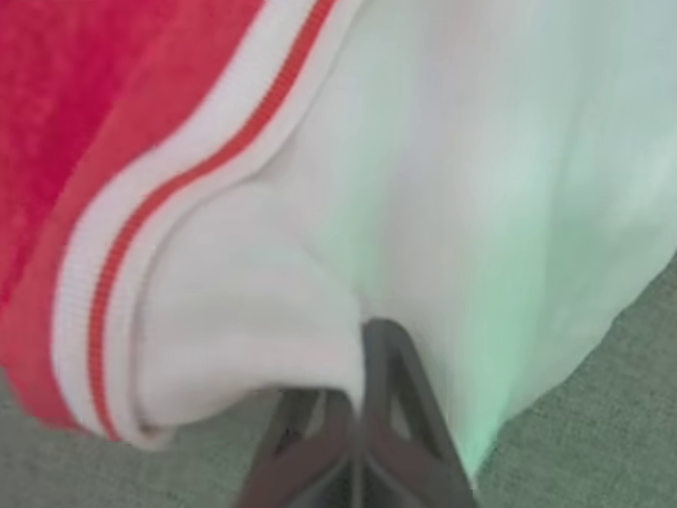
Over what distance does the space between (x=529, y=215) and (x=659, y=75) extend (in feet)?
0.118

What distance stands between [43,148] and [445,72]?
0.076 meters

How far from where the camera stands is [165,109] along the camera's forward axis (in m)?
0.129

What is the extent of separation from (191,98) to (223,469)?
0.074 meters

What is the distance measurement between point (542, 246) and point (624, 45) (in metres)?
0.037

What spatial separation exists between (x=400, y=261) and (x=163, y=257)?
1.48 inches

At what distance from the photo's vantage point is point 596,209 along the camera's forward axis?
127mm

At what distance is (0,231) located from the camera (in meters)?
0.143

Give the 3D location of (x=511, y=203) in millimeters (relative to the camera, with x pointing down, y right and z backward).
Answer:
(-8, 27, -116)

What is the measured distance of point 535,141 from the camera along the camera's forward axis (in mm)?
119

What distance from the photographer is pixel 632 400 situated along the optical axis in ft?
0.470

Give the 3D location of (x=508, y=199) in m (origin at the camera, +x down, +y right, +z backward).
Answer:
(-0.009, 0.027, -0.116)

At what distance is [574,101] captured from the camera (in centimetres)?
12.2

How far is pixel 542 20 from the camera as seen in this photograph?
12.0 centimetres

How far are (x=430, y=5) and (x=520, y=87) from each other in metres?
0.020

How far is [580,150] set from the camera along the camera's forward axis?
0.406ft

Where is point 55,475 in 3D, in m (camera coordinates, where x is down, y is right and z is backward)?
(0.046, -0.059, -0.158)

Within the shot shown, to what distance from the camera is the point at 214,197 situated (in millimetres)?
123
